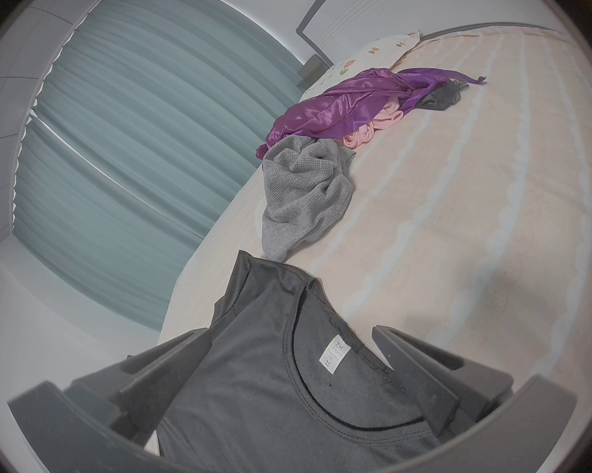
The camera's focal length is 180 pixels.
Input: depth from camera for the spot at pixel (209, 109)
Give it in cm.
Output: 106.0cm, roughly.
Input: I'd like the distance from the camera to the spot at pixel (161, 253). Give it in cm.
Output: It's roughly 141.4cm from the lens.
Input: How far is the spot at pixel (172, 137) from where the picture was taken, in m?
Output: 1.055m from the camera.
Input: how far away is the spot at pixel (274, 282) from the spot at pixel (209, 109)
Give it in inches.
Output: Estimated: 56.3in.
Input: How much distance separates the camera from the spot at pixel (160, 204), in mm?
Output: Estimated at 1231mm.
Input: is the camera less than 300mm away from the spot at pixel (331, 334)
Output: yes
